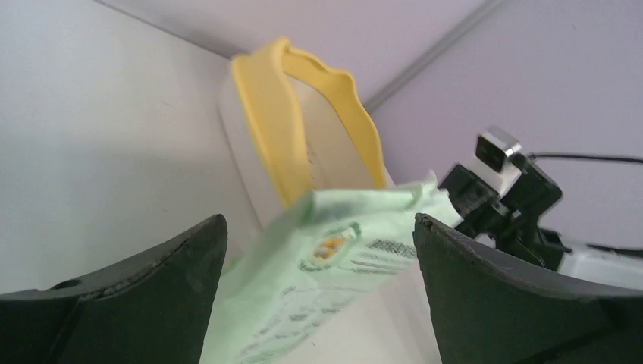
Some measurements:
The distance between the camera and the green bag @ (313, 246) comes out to 214mm.
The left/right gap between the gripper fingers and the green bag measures 5mm left.
